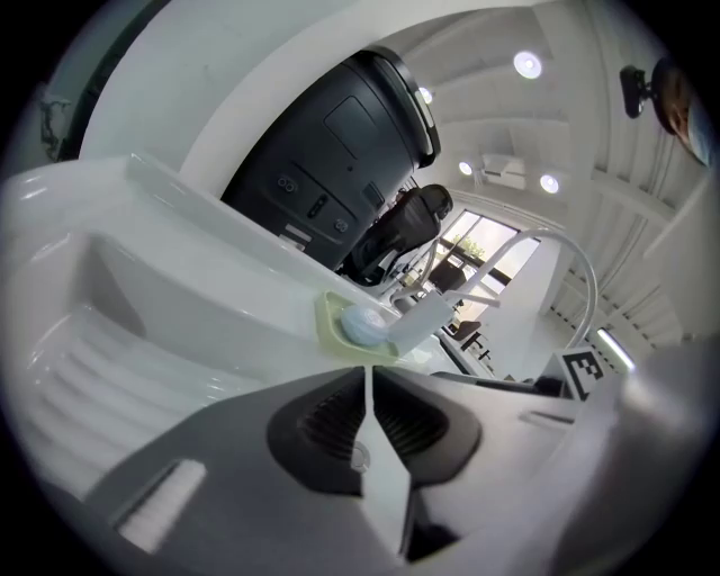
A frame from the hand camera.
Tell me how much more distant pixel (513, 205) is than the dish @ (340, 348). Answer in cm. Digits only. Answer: 361
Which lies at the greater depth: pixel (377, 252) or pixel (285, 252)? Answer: pixel (377, 252)
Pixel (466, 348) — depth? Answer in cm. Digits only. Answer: 110
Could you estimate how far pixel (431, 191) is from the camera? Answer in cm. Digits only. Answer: 91
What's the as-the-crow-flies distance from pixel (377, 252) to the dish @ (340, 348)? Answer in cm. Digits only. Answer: 98
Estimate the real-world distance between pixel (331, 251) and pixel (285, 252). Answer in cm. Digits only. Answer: 45
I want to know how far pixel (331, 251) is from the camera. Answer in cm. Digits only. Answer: 63
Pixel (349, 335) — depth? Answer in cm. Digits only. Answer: 19
